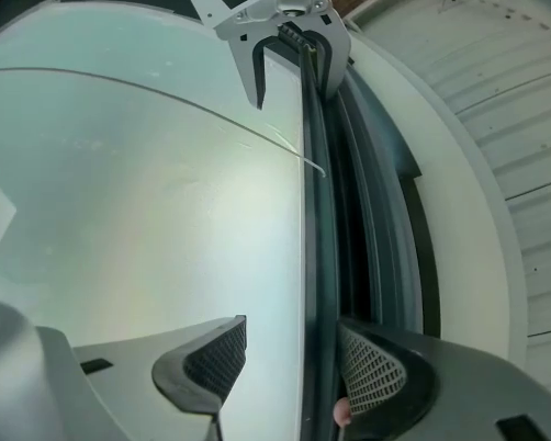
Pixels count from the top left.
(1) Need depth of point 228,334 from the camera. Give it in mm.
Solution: 67 mm.
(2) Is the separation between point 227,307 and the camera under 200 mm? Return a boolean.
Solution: True
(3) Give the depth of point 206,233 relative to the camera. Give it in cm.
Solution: 13.4 cm.
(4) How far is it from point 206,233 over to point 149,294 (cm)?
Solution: 6.4 cm.
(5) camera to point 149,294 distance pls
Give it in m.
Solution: 0.095 m.
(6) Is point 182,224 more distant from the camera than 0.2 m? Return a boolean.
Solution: False
